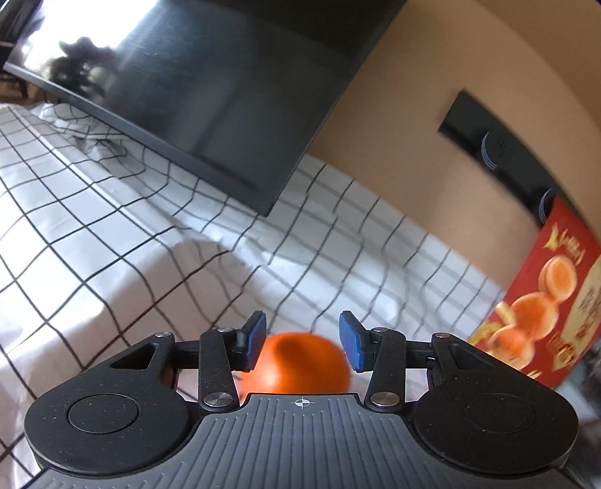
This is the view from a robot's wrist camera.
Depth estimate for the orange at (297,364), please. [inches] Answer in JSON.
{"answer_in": 6.5}
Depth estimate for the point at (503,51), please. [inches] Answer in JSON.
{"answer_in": 12.2}
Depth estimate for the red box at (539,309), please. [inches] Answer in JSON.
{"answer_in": 12.4}
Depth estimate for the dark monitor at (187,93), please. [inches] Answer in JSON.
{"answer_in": 10.4}
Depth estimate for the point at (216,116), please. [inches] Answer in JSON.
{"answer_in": 10.5}
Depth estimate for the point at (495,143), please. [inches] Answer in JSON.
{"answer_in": 13.3}
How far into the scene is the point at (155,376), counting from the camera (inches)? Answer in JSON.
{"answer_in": 2.5}
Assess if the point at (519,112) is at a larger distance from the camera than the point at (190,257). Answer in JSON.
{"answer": true}
